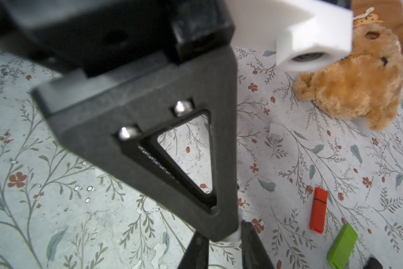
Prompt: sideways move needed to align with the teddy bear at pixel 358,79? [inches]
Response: 7.0 to the right

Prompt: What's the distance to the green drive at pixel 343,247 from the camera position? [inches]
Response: 8.4

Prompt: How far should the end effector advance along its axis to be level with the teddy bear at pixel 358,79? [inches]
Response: 6.6

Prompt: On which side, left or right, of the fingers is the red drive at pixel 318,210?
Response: right

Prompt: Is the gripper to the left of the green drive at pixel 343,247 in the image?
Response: yes

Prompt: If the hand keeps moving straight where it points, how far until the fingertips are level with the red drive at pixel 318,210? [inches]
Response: 3.8

